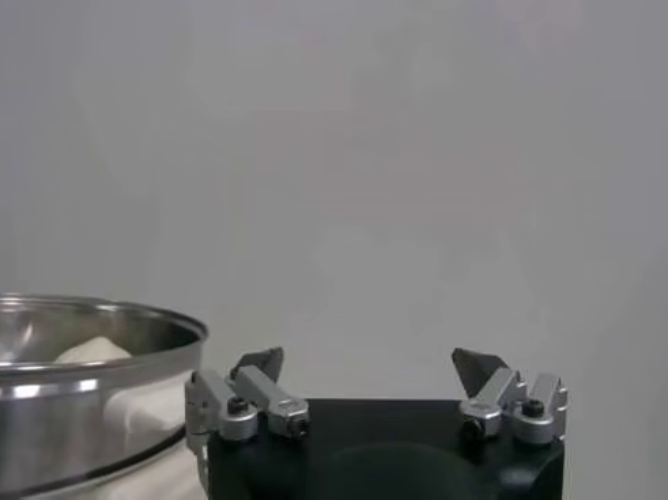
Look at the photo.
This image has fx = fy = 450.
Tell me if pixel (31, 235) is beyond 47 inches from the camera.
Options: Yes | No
No
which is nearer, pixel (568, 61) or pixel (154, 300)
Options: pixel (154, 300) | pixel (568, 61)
pixel (568, 61)
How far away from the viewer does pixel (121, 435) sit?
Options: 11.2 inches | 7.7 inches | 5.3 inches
11.2 inches
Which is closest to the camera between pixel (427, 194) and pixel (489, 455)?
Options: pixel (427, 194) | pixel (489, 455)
pixel (489, 455)
